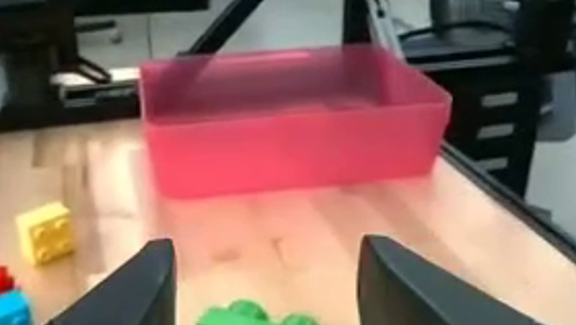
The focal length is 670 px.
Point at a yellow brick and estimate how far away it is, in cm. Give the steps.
Position in the image: (46, 233)
Endpoints: (39, 207), (53, 261)
Apparent span = √((53 - 39)² + (261 - 207)²) = 56 px
Real span ≈ 3.9 cm
Distance from the camera = focal length · real span / apparent span = 670 · 3.9 / 56 = 46.7 cm
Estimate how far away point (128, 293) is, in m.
0.08
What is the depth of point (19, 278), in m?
0.44
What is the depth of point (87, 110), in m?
0.69
